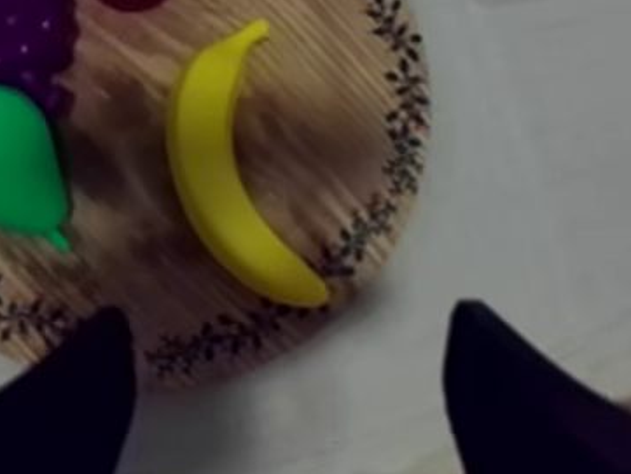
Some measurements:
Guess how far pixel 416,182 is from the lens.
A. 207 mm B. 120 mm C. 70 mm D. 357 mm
D. 357 mm
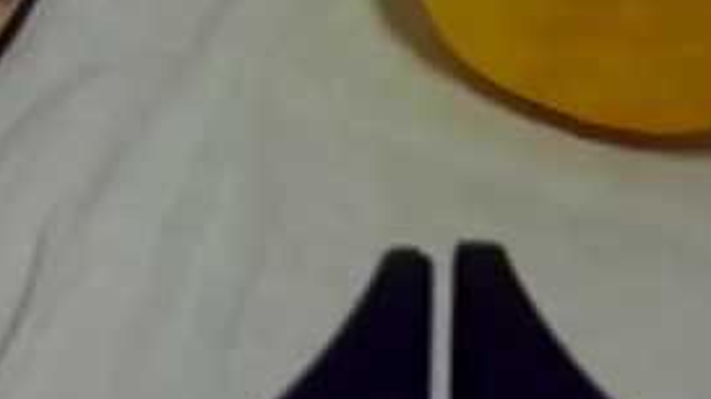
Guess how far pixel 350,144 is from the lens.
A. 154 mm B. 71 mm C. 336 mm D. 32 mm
C. 336 mm
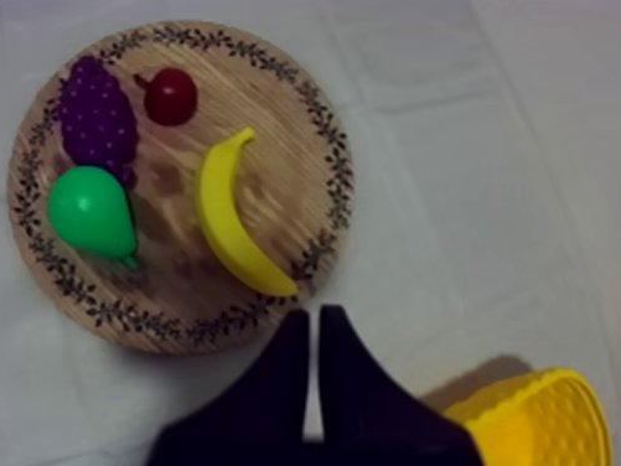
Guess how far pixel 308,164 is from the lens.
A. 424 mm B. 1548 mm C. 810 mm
A. 424 mm
